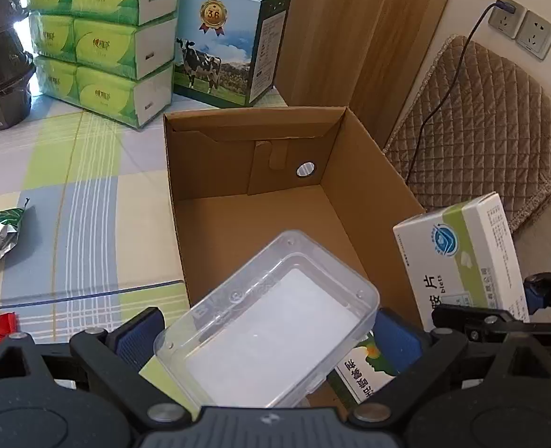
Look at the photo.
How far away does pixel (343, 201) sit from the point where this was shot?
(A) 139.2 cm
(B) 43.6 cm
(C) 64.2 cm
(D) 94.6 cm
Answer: B
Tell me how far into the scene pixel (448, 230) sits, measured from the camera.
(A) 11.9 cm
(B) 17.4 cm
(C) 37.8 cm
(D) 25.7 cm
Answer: B
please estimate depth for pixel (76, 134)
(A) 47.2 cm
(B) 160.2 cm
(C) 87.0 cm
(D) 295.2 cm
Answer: A
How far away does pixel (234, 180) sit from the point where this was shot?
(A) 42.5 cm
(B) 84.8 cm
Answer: A
